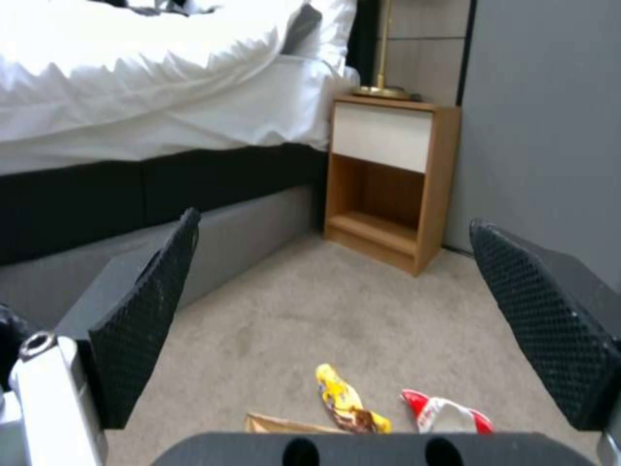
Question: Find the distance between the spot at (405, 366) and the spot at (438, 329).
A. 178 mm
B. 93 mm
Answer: A

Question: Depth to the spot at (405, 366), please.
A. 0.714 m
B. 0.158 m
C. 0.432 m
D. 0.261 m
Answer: A

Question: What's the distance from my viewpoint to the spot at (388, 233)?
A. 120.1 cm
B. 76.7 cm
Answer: A

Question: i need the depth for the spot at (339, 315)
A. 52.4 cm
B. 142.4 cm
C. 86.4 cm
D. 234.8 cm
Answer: C

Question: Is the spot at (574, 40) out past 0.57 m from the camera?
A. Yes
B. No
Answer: A

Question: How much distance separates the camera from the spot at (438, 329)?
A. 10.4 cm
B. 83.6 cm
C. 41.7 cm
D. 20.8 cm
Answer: B

